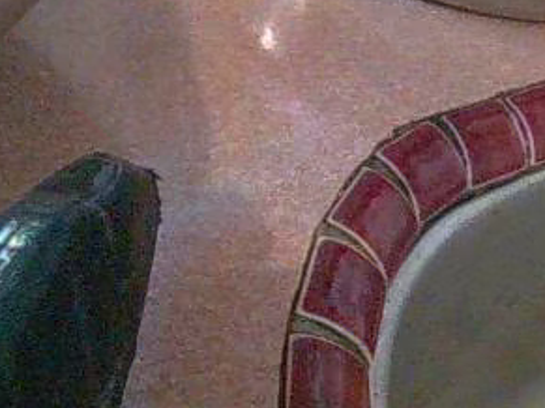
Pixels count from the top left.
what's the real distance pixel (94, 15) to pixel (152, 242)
10.6 centimetres.
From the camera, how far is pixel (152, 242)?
9.6 centimetres.
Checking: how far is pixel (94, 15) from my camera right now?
18.5 centimetres.
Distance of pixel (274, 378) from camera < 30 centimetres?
Yes.
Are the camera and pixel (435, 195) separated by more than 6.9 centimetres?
Yes.
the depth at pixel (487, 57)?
18.6 centimetres.
